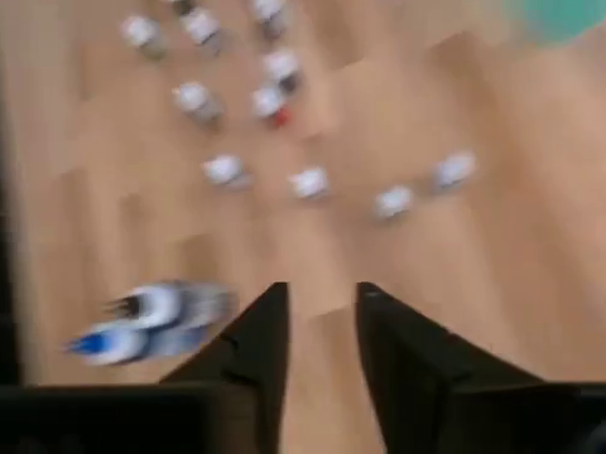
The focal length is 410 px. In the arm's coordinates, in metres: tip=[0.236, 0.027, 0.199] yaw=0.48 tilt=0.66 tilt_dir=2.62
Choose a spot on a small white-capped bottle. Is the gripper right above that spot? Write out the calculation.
Small white-capped bottle: at (195, 100)
Going straight down, the gripper lands at: (407, 302)
Gap right in the image ≈ -0.163 m
Gap up in the image ≈ 0.170 m
Image right, in the arm's axes = (cos(yaw), sin(yaw)) = (cos(0.48), sin(0.48)) = (0.887, 0.462)
Image up, in the arm's axes = (-sin(yaw), cos(yaw)) = (-0.462, 0.887)
Move = gap right · image right + gap up · image up = -0.163 · (0.887, 0.462) + 0.170 · (-0.462, 0.887) = (-0.223, 0.075) m
Goal = tip + move = (0.236, 0.027) + (-0.223, 0.075) = (0.013, 0.102) m
Distance to move = √((-0.223)² + 0.075²) = 0.235 m
Lined up (within 0.02 m)? 0.235 ≥ 0.02, so no
